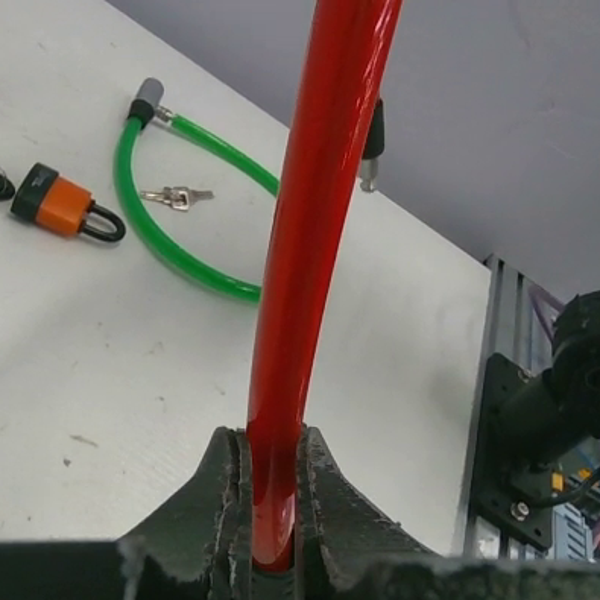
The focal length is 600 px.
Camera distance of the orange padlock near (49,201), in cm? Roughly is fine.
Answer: Approximately 39 cm.
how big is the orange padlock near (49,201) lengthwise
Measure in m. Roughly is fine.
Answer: Approximately 0.07 m.
